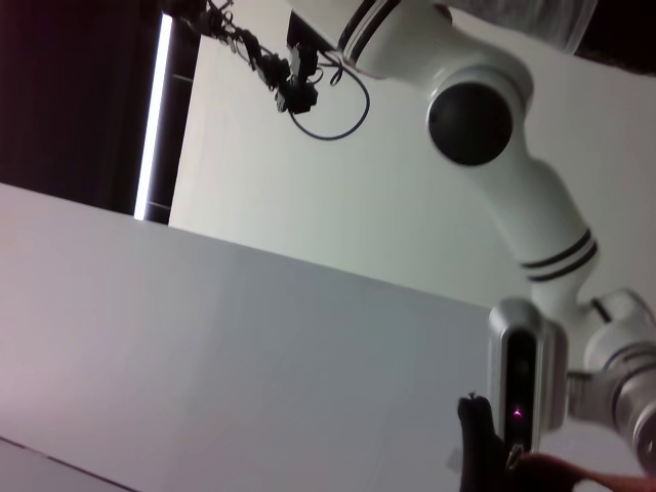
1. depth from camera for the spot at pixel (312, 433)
825 mm
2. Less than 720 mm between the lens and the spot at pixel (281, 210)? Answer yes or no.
No
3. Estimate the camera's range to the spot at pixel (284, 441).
832 mm
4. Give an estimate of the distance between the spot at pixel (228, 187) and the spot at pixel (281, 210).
191 mm
